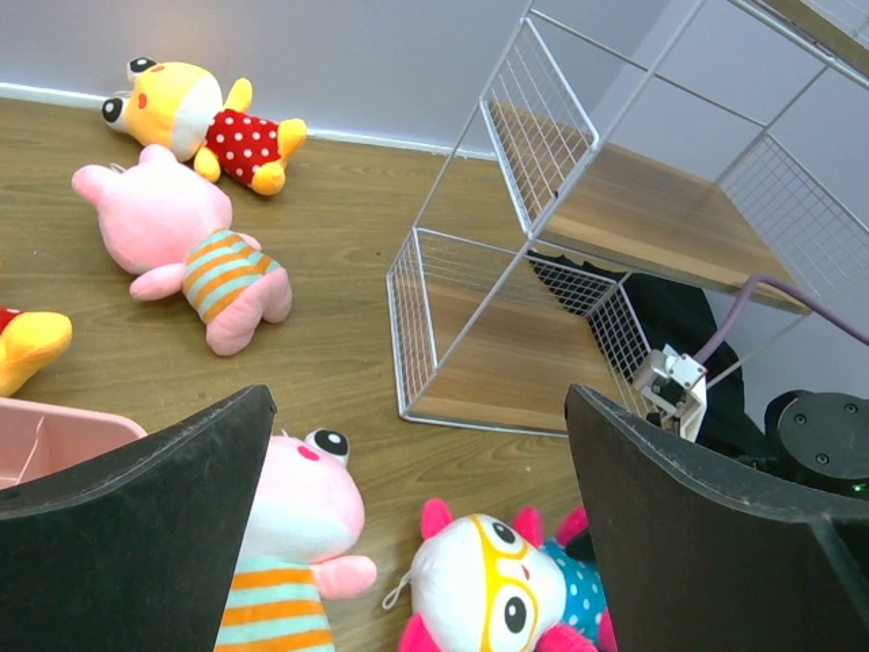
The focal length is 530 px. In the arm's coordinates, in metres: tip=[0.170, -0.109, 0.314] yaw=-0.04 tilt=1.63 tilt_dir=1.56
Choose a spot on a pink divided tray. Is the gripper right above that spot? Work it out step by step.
Pink divided tray: pixel (46, 440)
Going straight down, the gripper lands at: (258, 621)
Gap right in the image ≈ -0.149 m
Gap up in the image ≈ 0.085 m
Image right, in the arm's axes = (cos(yaw), sin(yaw)) = (cos(-0.04), sin(-0.04)) = (0.999, -0.040)
Image up, in the arm's axes = (-sin(yaw), cos(yaw)) = (0.040, 0.999)
Move = gap right × image right + gap up × image up = -0.149 × (0.999, -0.040) + 0.085 × (0.040, 0.999) = (-0.145, 0.091) m
Target = tip + move = (0.170, -0.109) + (-0.145, 0.091) = (0.025, -0.018) m
Length of the move = √((-0.145)² + 0.091²) = 0.171 m
Lined up (within 0.02 m)? 0.171 ≥ 0.02, so no
